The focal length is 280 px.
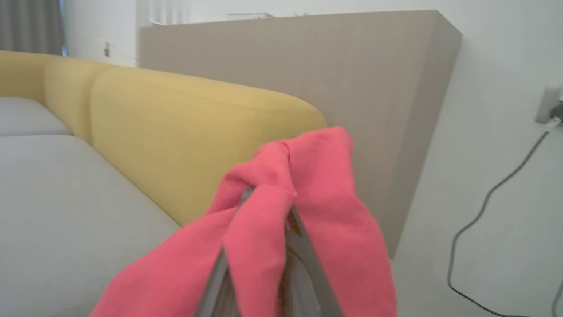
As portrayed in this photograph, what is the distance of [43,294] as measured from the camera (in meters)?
0.398

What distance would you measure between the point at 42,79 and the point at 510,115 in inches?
108.55

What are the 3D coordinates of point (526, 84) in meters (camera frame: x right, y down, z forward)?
(0.597, -0.180, 0.701)

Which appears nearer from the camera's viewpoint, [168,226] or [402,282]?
[402,282]

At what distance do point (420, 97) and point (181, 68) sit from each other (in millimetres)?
1032

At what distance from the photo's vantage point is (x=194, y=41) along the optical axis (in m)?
1.191

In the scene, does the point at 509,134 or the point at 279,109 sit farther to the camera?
the point at 509,134

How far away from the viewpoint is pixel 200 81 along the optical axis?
78.9 cm

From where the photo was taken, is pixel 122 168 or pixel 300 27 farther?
pixel 122 168

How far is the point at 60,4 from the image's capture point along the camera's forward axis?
2.645 meters

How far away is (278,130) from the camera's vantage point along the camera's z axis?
59.3cm

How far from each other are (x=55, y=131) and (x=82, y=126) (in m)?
0.116

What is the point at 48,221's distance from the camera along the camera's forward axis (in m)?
0.545

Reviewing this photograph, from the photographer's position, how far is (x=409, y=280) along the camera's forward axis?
0.557 metres

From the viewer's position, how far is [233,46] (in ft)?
3.372

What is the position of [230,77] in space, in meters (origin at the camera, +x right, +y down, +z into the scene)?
(-0.191, -0.302, 1.053)

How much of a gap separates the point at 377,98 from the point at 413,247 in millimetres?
523
